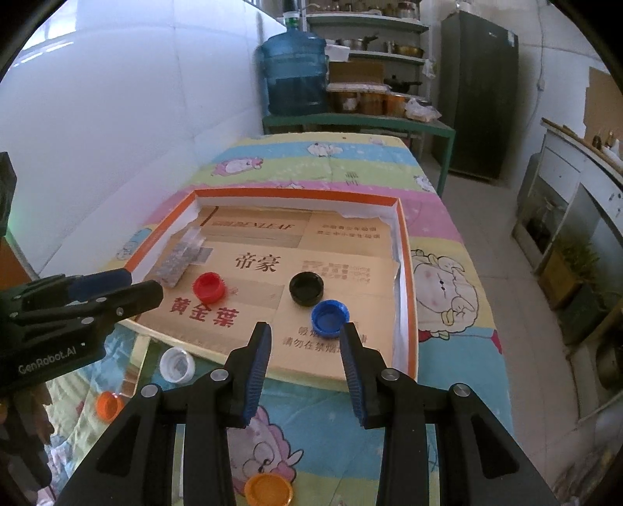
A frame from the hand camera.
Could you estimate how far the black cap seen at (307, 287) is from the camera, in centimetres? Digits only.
21.0
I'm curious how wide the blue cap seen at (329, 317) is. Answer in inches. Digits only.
1.2
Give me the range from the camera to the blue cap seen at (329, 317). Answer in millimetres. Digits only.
191
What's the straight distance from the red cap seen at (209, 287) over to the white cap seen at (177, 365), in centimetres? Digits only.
8.4
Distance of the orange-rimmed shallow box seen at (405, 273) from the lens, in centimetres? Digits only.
20.8
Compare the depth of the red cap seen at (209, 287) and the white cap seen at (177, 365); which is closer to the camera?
white cap
